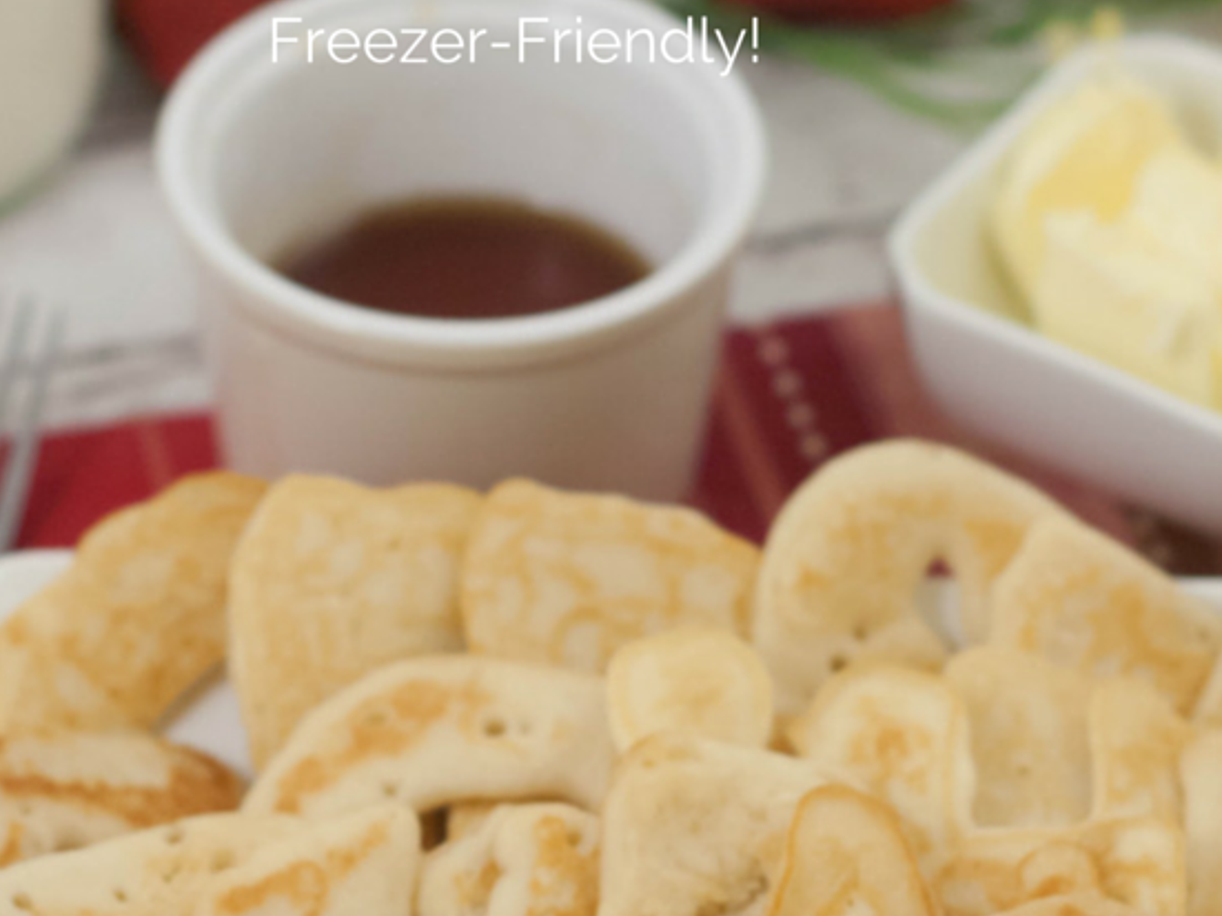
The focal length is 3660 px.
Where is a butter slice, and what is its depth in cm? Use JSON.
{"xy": [1078, 167], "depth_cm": 57.0}
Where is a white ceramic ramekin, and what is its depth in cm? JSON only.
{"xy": [486, 138], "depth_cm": 56.0}
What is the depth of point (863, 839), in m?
0.437
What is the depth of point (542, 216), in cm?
56.2
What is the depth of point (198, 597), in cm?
49.3
